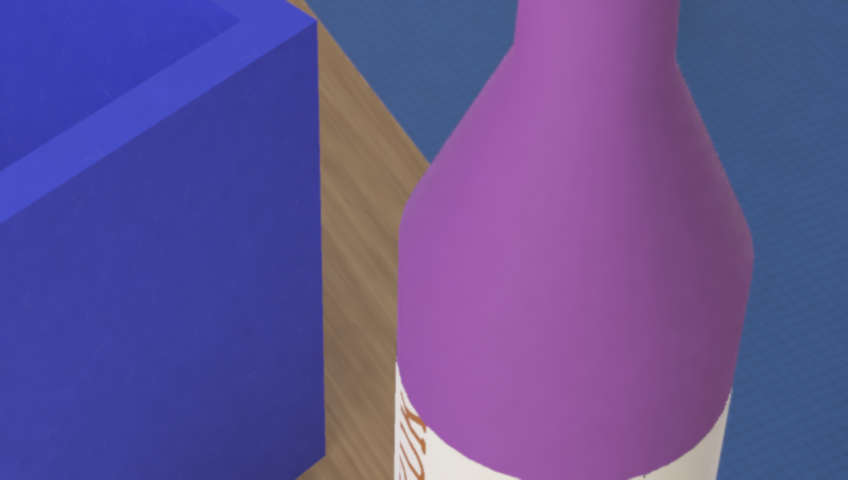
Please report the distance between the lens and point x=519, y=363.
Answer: About 44.4 cm from the camera.
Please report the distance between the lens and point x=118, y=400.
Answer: About 56.5 cm from the camera.
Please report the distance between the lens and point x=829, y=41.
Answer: About 195.3 cm from the camera.
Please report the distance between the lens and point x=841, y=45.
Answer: About 194.9 cm from the camera.
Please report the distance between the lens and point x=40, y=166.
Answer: About 50.6 cm from the camera.
